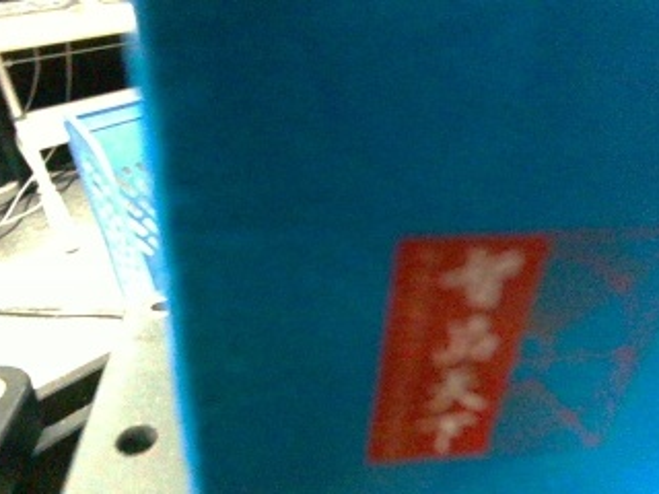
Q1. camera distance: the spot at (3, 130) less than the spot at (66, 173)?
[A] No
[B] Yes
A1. [B] Yes

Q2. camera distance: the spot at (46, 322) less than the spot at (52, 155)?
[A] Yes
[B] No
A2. [A] Yes

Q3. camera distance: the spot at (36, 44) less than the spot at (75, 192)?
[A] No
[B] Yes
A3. [B] Yes

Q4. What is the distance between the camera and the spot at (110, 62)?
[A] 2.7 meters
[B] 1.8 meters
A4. [B] 1.8 meters

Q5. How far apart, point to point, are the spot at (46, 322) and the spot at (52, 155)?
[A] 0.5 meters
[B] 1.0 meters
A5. [B] 1.0 meters

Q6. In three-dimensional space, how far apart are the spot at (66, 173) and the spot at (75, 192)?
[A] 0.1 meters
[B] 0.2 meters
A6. [B] 0.2 meters

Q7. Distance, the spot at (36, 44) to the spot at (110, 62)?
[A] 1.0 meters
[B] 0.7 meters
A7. [B] 0.7 meters

